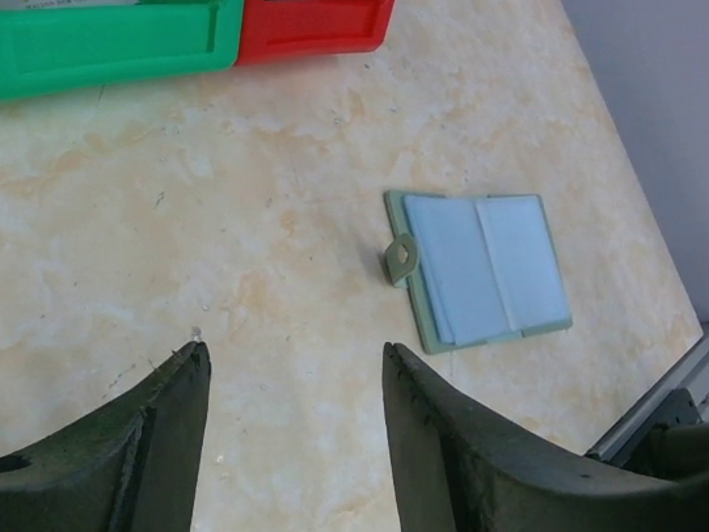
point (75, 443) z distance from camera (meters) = 0.078
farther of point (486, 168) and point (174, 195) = point (486, 168)
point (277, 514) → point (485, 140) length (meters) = 0.334
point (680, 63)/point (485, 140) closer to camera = point (485, 140)
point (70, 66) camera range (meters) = 0.203
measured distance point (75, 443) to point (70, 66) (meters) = 0.174
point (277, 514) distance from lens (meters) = 0.240
